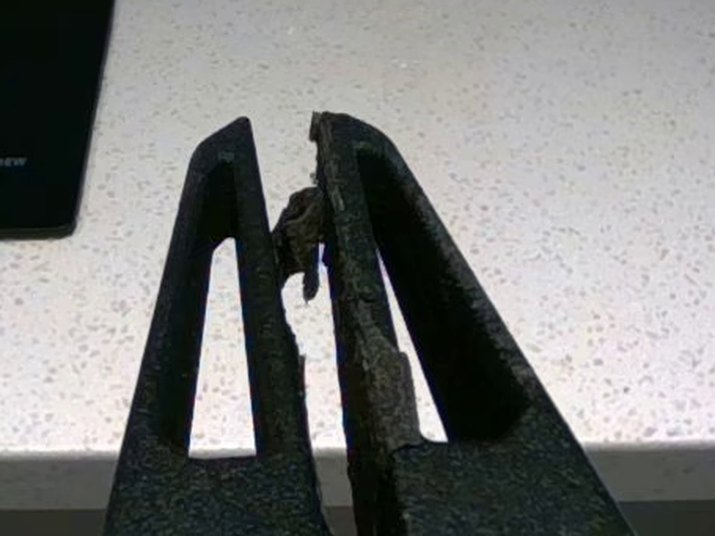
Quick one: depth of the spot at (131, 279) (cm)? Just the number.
40.1

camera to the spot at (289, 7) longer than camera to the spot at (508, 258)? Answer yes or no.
yes

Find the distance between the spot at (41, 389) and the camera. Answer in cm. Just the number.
36.5

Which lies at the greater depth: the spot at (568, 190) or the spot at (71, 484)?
spot at (568, 190)

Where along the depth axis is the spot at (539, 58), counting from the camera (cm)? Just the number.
50.0

